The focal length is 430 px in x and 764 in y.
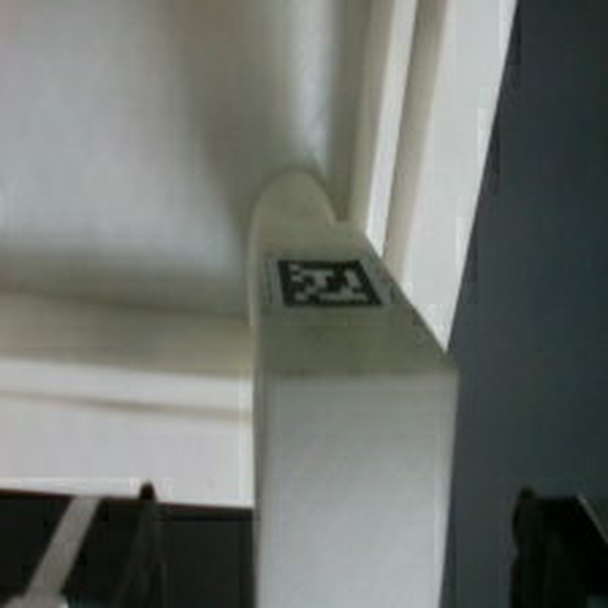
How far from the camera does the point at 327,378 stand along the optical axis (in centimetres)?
6.1

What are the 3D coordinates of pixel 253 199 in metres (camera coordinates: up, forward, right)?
(0.020, 0.154, -0.020)

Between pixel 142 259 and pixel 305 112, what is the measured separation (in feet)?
0.210

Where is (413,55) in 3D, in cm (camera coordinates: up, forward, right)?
(4.1, 12.8, 3.1)

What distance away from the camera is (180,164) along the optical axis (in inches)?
5.73

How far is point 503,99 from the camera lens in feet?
0.520

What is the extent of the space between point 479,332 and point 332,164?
7.9 centimetres

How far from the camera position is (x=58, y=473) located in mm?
138

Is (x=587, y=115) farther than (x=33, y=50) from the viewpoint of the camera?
Yes

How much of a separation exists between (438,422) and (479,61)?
8.2cm

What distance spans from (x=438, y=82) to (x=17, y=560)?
0.642ft

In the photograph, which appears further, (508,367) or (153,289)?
(508,367)

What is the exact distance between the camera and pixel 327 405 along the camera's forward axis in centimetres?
6.2

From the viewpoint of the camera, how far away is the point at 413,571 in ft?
0.227

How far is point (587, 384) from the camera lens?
0.651 ft

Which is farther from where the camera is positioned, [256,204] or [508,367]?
[508,367]

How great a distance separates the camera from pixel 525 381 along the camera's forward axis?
0.635ft

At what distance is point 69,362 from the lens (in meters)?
0.132

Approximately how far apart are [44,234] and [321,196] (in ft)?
0.305

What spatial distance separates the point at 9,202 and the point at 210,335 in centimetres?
6.8

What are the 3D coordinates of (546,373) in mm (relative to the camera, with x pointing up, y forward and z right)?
(-19, 194, 107)
